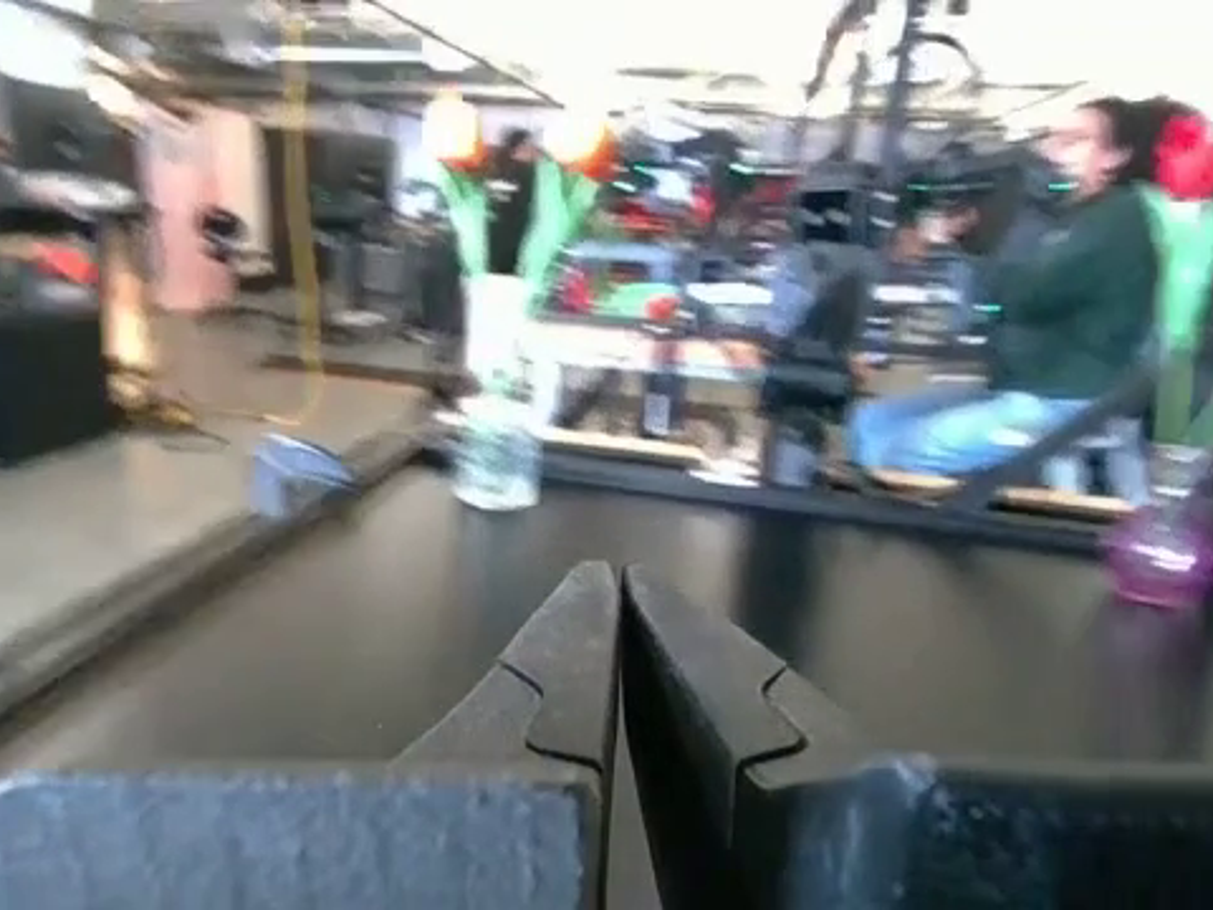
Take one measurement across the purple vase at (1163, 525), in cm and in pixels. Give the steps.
True size ≈ 11.8 cm
Opposite edges: (1163, 446), (1163, 607)
Apparent size = 607 − 446 = 161 px
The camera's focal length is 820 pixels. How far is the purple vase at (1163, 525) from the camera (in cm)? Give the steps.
Depth = focal length × true size ÷ apparent size = 820 × 11.8 ÷ 161 = 60.1 cm
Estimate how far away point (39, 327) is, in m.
3.345
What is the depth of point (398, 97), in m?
4.678
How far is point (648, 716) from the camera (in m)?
0.086
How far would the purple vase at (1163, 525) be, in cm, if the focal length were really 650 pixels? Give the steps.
Depth = focal length × true size ÷ apparent size = 650 × 11.8 ÷ 161 = 47.6 cm
